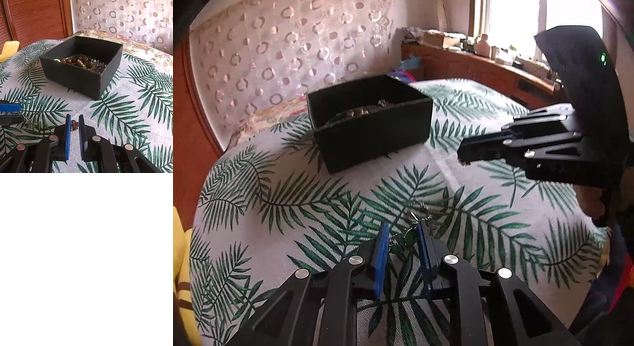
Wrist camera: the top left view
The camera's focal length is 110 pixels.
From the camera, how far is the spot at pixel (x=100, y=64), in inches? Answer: Approximately 7.8 in.
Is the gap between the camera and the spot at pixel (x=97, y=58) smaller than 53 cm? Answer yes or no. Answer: yes
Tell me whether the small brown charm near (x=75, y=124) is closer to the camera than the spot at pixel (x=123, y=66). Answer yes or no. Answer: yes
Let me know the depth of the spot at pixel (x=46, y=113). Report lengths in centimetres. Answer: 15.7 cm or so.
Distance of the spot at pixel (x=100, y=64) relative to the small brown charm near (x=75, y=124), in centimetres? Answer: Close to 12.0 cm.
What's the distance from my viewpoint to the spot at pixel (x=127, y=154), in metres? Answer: I'd estimate 0.059 m.
